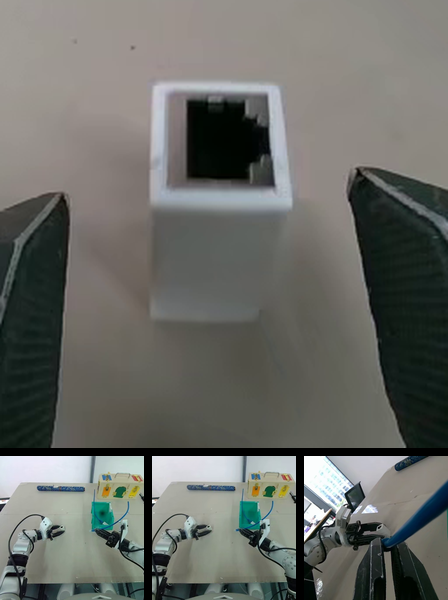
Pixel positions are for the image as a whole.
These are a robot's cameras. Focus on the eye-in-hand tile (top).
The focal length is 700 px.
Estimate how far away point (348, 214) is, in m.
0.110
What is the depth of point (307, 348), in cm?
10.1
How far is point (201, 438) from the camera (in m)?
0.096
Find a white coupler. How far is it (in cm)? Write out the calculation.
Location: (217, 201)
Opposite edges: (151, 201), (291, 201)
Apparent size = 291 − 151 = 140 px
Actual size ≈ 1.6 cm
Distance = focal length × actual size / apparent size = 700 × 1.6 / 140 = 8.0 cm
